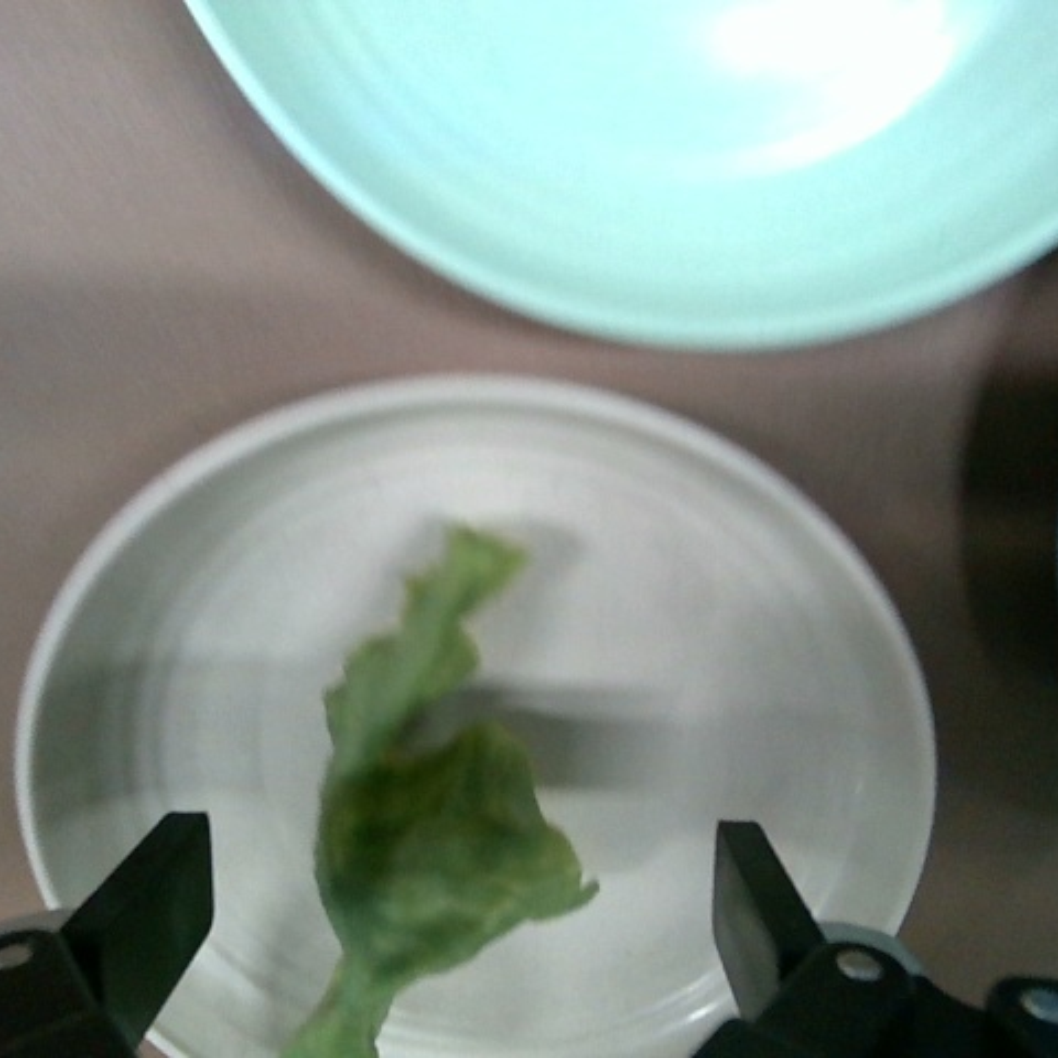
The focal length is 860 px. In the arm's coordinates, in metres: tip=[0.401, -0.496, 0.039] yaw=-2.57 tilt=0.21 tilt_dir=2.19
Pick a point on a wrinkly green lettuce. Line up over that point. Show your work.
Wrinkly green lettuce: pixel (424, 816)
Going straight down, the gripper lands at: (465, 850)
Gap right in the picture ≈ -0.008 m
Gap up in the picture ≈ 0.005 m
Picture right, in the arm's axes = (cos(yaw), sin(yaw)) = (cos(-2.57), sin(-2.57)) = (-0.841, -0.541)
Picture up, in the arm's axes = (-sin(yaw), cos(yaw)) = (0.541, -0.841)
Move = gap right · picture right + gap up · picture up = -0.008 · (-0.841, -0.541) + 0.005 · (0.541, -0.841) = (0.009, 0.000) m
Goal = tip + move = (0.401, -0.496) + (0.009, 0.000) = (0.410, -0.496) m
Length of the move = √(0.009² + 0.000²) = 0.009 m
Lined up before moving (within 0.02 m)? 0.009 < 0.02, so yes
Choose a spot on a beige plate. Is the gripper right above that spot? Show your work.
Beige plate: pixel (732, 640)
Going straight down, the gripper lands at: (465, 850)
Gap right in the picture ≈ 0.058 m
Gap up in the picture ≈ 0.031 m
Picture right, in the arm's axes = (cos(yaw), sin(yaw)) = (cos(-2.57), sin(-2.57)) = (-0.841, -0.541)
Picture up, in the arm's axes = (-sin(yaw), cos(yaw)) = (0.541, -0.841)
Move = gap right · picture right + gap up · picture up = 0.058 · (-0.841, -0.541) + 0.031 · (0.541, -0.841) = (-0.032, -0.057) m
Goal = tip + move = (0.401, -0.496) + (-0.032, -0.057) = (0.369, -0.553) m
Length of the move = √((-0.032)² + (-0.057)²) = 0.065 m
Lined up (within 0.02 m)? 0.065 ≥ 0.02, so no
